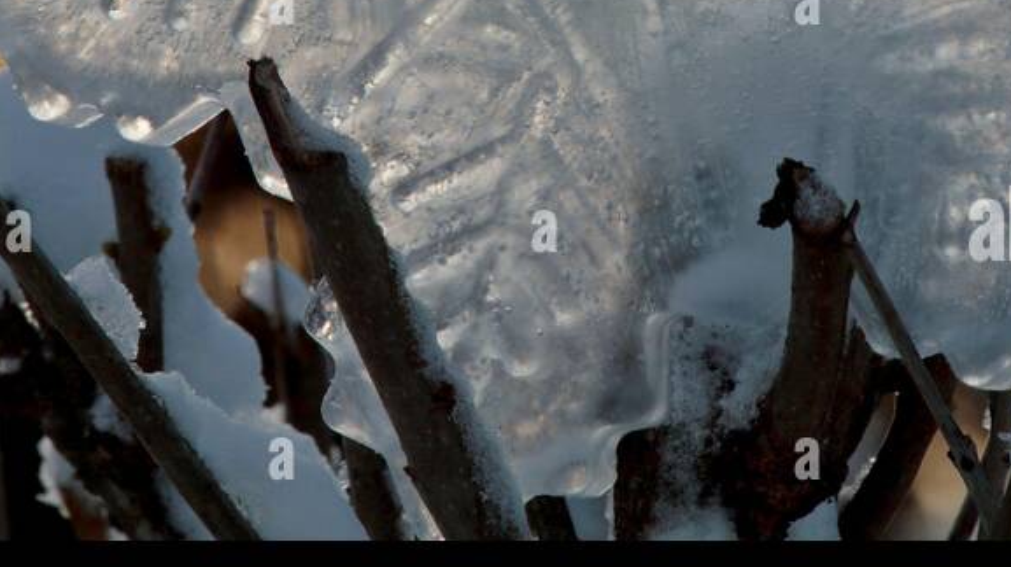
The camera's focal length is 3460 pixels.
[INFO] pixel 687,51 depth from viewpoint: 47.7 centimeters
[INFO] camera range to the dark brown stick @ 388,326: 44.3 centimeters
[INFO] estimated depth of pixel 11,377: 52.0 centimeters
